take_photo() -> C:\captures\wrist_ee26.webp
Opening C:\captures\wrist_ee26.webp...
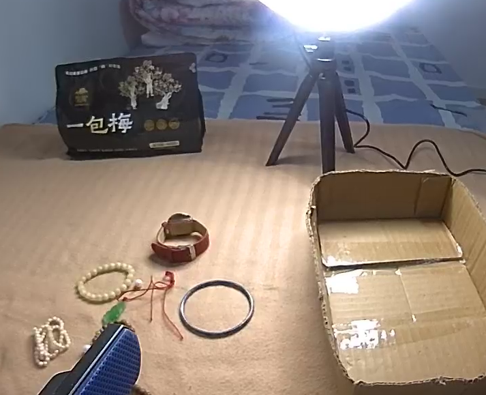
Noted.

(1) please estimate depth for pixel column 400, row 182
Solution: 446 mm
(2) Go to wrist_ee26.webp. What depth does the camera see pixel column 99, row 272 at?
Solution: 438 mm
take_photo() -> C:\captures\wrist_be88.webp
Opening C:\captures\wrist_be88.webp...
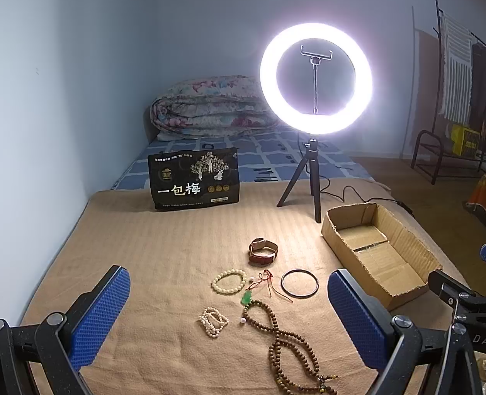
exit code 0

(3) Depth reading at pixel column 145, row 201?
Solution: 650 mm
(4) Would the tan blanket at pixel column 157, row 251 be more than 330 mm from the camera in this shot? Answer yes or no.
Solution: yes
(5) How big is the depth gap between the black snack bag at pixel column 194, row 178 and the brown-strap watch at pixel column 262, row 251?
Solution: 119 mm
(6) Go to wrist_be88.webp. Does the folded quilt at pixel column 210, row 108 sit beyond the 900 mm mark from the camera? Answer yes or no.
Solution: yes
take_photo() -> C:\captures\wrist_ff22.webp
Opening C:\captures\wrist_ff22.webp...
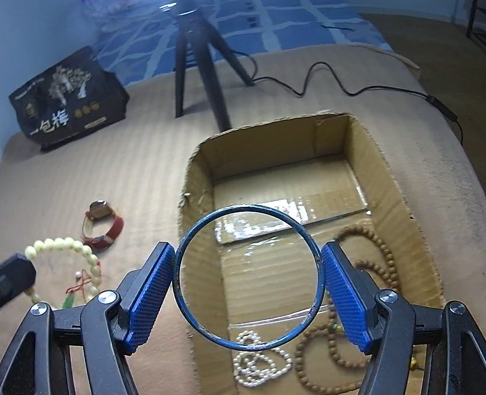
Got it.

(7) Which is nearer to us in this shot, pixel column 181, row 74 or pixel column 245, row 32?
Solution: pixel column 181, row 74
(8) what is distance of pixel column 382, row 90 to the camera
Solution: 323 mm
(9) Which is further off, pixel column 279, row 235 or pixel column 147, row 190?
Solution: pixel column 147, row 190
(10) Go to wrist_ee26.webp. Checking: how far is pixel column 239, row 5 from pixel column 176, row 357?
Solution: 1082 mm
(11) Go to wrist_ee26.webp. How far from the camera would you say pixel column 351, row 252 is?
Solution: 422 mm
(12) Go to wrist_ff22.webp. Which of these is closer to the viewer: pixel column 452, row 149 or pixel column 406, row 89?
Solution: pixel column 452, row 149
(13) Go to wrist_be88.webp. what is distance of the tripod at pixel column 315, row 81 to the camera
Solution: 468 mm
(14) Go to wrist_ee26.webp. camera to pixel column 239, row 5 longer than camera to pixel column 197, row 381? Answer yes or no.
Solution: yes
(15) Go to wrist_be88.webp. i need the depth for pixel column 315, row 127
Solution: 522 mm
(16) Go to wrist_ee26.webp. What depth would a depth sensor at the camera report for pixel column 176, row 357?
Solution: 344 mm
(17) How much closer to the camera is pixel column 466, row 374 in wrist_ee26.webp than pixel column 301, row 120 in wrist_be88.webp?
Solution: 229 mm
